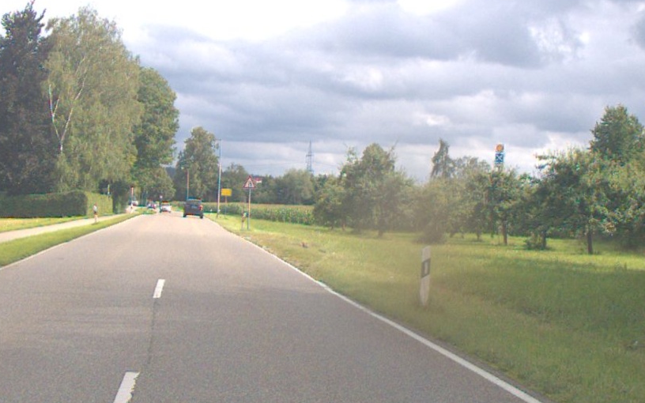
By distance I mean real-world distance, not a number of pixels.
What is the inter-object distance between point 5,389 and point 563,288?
49.2 feet

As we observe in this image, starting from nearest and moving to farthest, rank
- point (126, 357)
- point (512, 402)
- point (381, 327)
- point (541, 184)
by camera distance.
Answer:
point (512, 402) < point (126, 357) < point (381, 327) < point (541, 184)

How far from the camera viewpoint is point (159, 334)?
1410cm

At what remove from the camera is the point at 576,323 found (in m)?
18.4

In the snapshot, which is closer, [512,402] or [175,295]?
[512,402]

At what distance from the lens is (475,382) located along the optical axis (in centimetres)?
1096

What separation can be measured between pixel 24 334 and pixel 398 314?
5.85 metres

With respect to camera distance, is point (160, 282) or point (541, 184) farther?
point (541, 184)

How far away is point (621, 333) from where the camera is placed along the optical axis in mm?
16550

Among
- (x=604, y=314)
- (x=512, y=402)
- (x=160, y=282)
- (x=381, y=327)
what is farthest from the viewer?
(x=160, y=282)

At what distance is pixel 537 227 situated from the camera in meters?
75.9

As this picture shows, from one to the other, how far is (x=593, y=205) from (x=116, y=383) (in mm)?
66411

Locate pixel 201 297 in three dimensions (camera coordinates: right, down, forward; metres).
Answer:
(-1.79, 1.36, 18.93)

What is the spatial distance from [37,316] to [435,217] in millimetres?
59139

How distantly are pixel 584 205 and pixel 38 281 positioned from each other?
5790cm

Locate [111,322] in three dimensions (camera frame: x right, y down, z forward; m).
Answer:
(-2.57, 1.40, 15.44)

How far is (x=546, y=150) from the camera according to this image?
77.7 metres

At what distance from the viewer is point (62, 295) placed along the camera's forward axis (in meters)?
18.8

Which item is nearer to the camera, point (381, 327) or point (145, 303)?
point (381, 327)

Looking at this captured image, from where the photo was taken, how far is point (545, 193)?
77536mm

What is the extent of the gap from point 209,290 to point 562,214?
56955 mm

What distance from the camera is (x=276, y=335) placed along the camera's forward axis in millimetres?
14286

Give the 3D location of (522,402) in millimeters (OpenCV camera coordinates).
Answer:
(1542, 1481, 9928)
